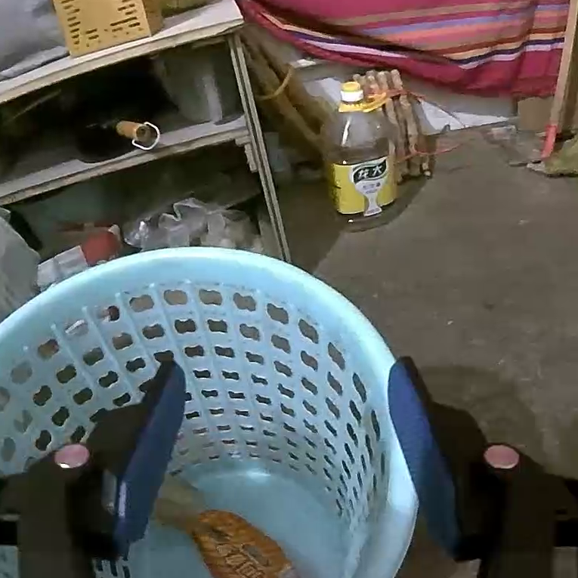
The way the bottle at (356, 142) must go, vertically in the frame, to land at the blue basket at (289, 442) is down.
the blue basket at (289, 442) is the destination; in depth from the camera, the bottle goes closer
